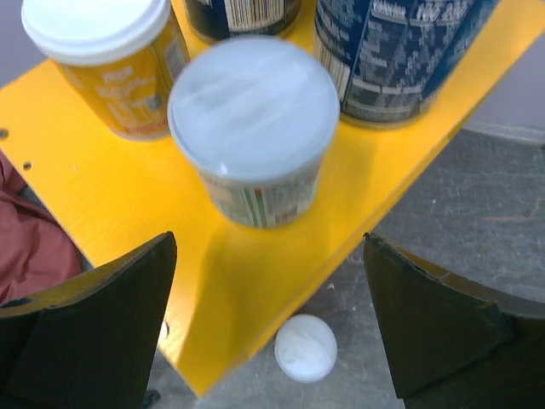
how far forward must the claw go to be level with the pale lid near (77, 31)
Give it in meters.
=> 0.066 meters
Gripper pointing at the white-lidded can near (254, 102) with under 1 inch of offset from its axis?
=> No
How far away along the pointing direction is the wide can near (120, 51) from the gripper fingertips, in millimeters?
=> 63 millimeters
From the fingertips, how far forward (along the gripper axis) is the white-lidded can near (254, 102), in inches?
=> 1.2 inches
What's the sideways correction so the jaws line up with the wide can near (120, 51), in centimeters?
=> Left by 6.5 centimeters
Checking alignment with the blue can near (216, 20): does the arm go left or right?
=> Left
